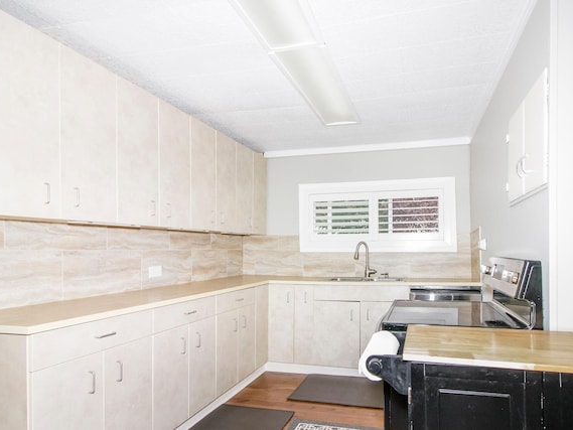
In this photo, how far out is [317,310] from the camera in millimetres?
4263

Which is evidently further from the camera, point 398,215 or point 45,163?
point 398,215

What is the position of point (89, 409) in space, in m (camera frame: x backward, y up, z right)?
(-2.12, -0.90, -0.92)

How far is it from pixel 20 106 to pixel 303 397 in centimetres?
284

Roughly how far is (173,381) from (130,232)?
3.72 feet

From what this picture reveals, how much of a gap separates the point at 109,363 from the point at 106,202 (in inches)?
34.1

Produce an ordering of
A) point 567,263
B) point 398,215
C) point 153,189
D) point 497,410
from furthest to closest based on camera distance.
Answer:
point 398,215 → point 153,189 → point 567,263 → point 497,410

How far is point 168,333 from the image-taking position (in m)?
2.75

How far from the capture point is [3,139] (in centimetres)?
194

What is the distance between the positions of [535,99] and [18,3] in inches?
89.1

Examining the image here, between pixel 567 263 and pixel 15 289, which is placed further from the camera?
pixel 15 289

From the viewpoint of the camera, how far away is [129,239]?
331cm

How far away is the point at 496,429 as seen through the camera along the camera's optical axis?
129 centimetres

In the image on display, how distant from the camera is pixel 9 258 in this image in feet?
7.80

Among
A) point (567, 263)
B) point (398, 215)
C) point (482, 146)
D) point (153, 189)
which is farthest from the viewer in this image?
point (398, 215)

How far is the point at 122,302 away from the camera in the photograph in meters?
2.59

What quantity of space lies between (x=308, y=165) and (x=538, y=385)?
3.93 metres

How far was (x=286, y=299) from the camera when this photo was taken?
14.3 feet

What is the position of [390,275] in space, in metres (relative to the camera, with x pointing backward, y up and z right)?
(-4.67, -0.62, 1.06)

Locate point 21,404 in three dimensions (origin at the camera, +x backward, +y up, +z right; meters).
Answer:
(-1.82, -0.76, -1.06)

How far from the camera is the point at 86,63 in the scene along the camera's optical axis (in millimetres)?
2398

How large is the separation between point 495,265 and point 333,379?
221cm
